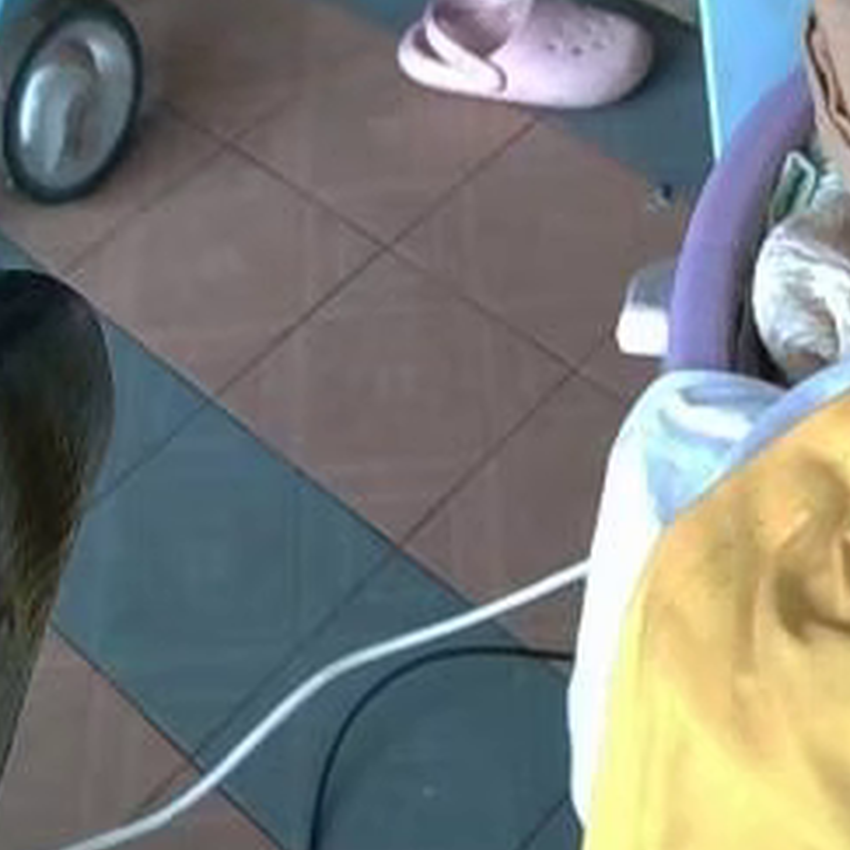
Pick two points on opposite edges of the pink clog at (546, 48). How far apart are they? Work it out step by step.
Actual size ≈ 20.4 cm
Edge pixels: (410, 28), (652, 64)
Size in the image = sqrt((652 - 410)^2 + (64 - 28)^2) = 245 px
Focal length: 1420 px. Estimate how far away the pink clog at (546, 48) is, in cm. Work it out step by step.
Distance = focal length * actual size / size in the image = 1420 * 20.4 / 245 = 118.2 cm
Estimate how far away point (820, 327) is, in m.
0.327
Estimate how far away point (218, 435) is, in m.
1.020
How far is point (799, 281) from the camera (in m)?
0.327
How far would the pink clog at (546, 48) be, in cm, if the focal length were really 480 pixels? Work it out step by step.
Distance = focal length * actual size / size in the image = 480 * 20.4 / 245 = 40.0 cm
